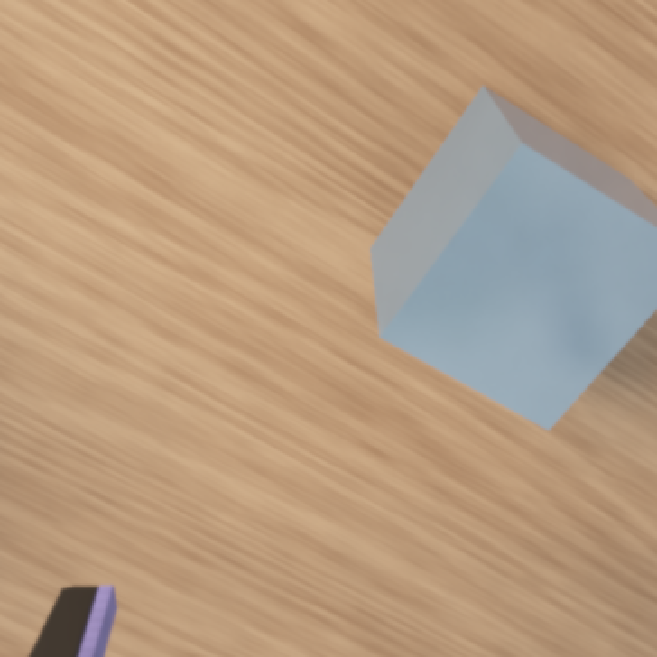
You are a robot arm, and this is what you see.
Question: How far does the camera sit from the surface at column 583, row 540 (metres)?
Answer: 0.201

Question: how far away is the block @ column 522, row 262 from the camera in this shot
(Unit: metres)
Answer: 0.131

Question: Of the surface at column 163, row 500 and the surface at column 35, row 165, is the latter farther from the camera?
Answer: No.

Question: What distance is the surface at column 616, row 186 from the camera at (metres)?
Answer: 0.141

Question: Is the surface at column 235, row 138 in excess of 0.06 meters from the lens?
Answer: Yes.

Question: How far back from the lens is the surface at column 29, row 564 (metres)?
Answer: 0.205

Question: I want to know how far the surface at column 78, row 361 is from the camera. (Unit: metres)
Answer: 0.180

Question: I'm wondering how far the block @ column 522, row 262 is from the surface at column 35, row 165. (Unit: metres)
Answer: 0.089

